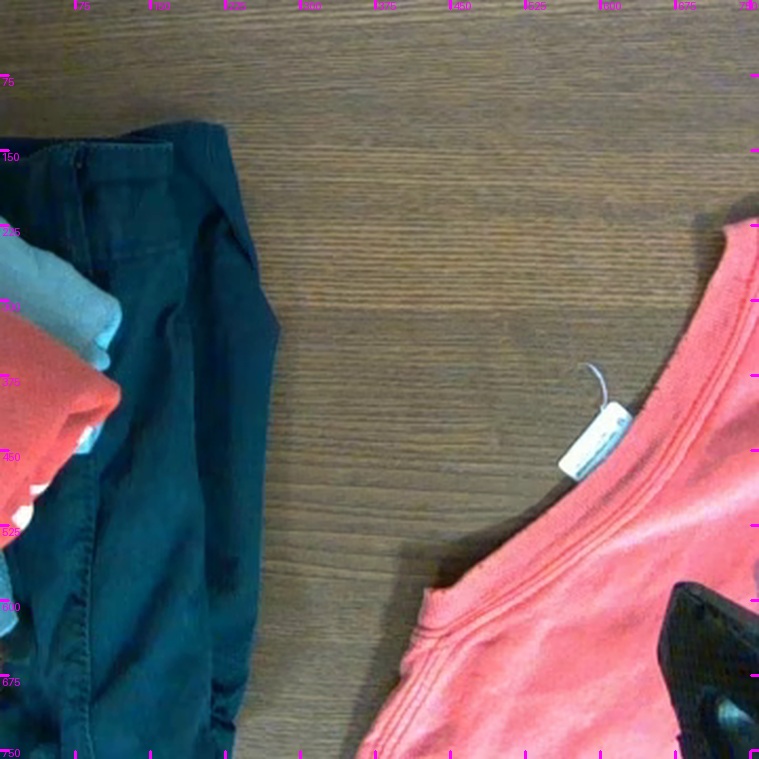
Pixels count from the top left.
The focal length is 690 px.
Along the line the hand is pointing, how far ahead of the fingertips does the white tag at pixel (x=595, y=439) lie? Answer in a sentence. The fingertips would come level with the white tag at pixel (x=595, y=439) after a forward move of 0.148 m.
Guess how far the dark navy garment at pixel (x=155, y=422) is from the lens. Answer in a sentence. In this image, the depth of the dark navy garment at pixel (x=155, y=422) is roughly 0.233 m.
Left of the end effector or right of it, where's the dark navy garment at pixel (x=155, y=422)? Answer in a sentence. Horizontally, the dark navy garment at pixel (x=155, y=422) is offset from the gripper to the left.
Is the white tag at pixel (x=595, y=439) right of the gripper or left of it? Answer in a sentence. From the hand's current position, the white tag at pixel (x=595, y=439) is to the right.
